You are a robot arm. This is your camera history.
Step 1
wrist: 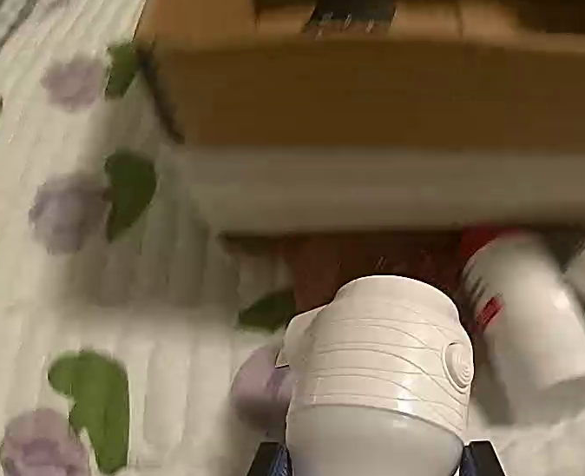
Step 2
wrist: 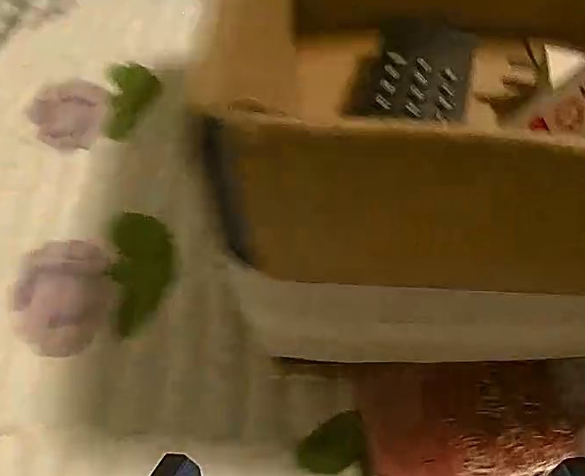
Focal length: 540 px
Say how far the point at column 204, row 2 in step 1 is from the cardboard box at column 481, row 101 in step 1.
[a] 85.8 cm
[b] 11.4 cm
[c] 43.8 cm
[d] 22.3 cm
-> b
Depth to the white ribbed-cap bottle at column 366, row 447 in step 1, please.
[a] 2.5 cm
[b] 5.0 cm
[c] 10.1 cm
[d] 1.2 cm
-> c
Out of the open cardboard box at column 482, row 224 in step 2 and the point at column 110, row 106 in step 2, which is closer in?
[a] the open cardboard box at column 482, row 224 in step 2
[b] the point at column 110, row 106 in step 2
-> a
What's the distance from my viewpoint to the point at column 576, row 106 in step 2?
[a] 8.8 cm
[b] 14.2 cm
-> b
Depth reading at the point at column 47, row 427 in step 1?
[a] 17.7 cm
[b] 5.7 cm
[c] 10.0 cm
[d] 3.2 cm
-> a
